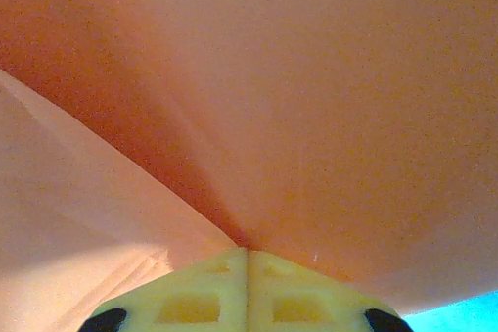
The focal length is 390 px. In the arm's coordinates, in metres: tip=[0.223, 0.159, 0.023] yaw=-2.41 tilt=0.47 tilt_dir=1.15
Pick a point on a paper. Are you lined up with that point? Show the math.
Paper: at (254, 60)
Going straight down, the gripper lands at: (259, 246)
Gap right in the image ≈ -0.004 m
Gap up in the image ≈ 0.049 m
Image right, in the arm's axes = (cos(yaw), sin(yaw)) = (cos(-2.41), sin(-2.41)) = (-0.744, -0.668)
Image up, in the arm's axes = (-sin(yaw), cos(yaw)) = (0.668, -0.744)
Move = gap right × image right + gap up × image up = -0.004 × (-0.744, -0.668) + 0.049 × (0.668, -0.744) = (0.036, -0.034) m
Target = tip + move = (0.223, 0.159) + (0.036, -0.034) = (0.259, 0.125) m
Length of the move = √(0.036² + (-0.034)²) = 0.050 m
Lined up (within 0.02 m)? 0.050 ≥ 0.02, so no
